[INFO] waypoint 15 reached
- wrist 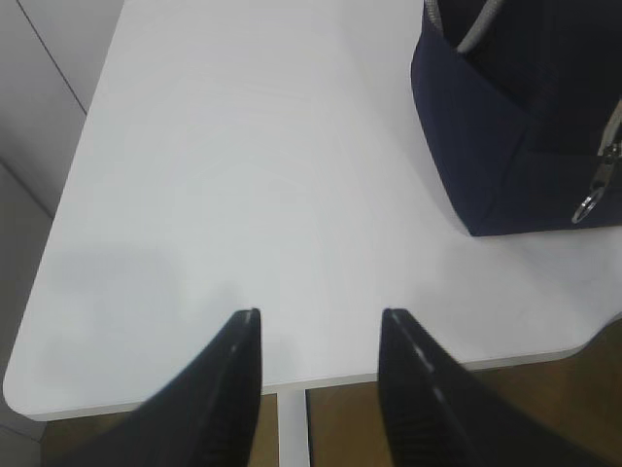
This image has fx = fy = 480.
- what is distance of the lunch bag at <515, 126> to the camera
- The depth is 0.275 metres.
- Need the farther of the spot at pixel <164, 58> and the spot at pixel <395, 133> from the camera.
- It's the spot at pixel <164, 58>.
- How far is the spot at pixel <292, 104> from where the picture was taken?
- Roughly 0.462 metres.
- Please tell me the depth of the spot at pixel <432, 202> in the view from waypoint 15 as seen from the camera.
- 0.376 metres.
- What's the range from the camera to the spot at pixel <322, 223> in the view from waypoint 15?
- Maybe 0.366 metres.
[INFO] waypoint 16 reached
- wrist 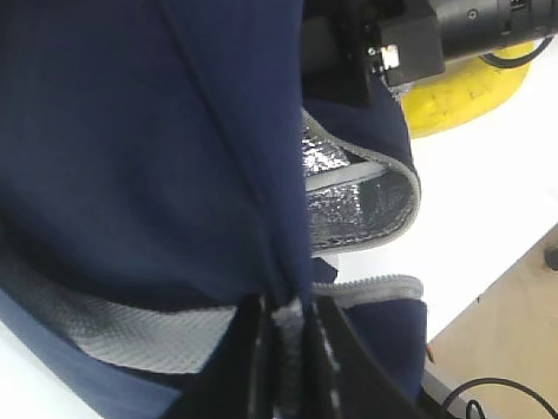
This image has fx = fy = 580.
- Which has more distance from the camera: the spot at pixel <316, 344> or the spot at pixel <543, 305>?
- The spot at pixel <543, 305> is further.
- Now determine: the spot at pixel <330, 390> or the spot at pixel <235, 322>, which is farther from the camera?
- the spot at pixel <235, 322>
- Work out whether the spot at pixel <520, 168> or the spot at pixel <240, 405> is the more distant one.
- The spot at pixel <520, 168> is further away.
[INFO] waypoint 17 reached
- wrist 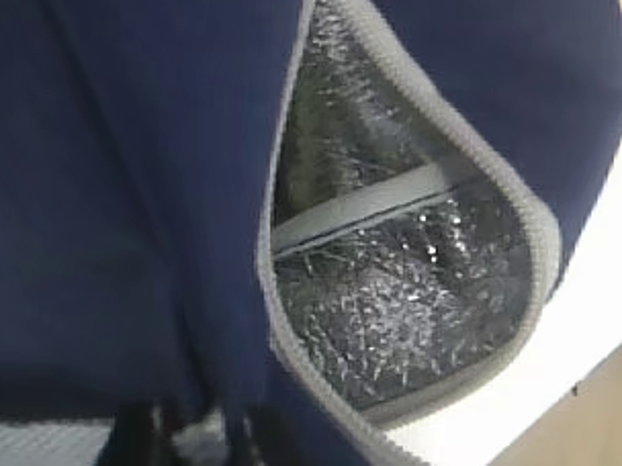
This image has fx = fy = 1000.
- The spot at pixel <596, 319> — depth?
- I'd say 0.406 metres.
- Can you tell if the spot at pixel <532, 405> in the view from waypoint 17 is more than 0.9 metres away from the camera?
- nope
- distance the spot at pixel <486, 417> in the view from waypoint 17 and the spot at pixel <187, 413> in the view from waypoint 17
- It's about 0.282 metres.
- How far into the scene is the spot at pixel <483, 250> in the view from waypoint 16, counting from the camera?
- Close to 0.392 metres.
